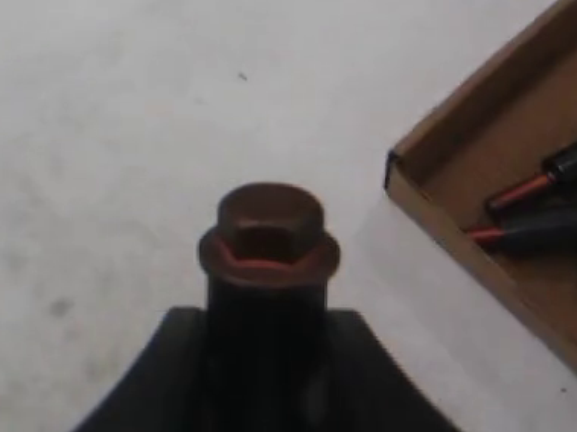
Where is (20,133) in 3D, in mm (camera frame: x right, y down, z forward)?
(-127, -39, 349)

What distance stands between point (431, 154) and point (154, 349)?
232 millimetres

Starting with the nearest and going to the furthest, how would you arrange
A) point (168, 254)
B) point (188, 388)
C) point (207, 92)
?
point (188, 388), point (168, 254), point (207, 92)

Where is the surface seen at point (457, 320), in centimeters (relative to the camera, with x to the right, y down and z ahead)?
(6.8, 4.2, 30.9)

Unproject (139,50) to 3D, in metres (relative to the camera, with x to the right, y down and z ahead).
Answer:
(-0.074, -0.081, 0.362)

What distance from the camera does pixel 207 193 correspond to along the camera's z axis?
0.333m

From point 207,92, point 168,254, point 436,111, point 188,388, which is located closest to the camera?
point 188,388

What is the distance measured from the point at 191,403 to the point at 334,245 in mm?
31

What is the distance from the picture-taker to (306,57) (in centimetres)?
35.7

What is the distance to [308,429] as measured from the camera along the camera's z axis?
115mm

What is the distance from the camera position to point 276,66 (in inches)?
14.00

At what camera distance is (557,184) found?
31.4cm

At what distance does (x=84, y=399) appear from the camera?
0.997 feet

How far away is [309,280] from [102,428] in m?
0.035

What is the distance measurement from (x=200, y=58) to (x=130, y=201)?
0.080 m

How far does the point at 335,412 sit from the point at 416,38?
0.933 feet

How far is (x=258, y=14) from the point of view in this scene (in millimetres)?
367

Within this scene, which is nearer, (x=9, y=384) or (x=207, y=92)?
(x=9, y=384)

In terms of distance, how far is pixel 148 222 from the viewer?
33.0cm

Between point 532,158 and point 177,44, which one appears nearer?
point 532,158

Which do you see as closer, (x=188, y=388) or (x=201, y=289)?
(x=188, y=388)

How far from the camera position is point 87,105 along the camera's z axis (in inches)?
13.89
